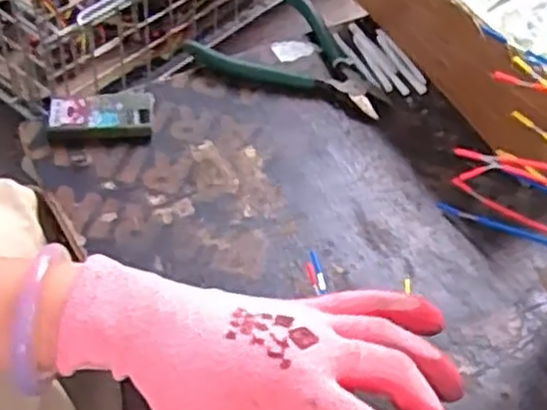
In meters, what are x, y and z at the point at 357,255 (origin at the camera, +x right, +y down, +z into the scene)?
(0.052, 0.030, 0.486)

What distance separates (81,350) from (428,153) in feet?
0.91

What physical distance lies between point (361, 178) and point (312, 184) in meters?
0.03

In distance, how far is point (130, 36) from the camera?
116.3 cm

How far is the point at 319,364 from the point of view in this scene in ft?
1.18

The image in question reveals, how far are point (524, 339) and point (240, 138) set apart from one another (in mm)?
224

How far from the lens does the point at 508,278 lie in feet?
1.58

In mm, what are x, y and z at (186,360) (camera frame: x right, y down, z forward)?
(-37, 67, 359)

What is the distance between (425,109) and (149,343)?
29.5cm

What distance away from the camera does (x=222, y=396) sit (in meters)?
0.36

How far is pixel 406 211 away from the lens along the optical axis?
1.671 feet

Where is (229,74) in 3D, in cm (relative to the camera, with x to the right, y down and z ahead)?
(-3.1, -9.6, 57.9)

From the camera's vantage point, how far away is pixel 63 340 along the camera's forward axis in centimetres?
36.6

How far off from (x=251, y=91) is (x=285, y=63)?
0.122 feet

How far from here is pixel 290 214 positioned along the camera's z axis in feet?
1.65

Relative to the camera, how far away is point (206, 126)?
542 mm

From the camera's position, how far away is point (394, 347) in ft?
1.23

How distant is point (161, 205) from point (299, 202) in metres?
0.09
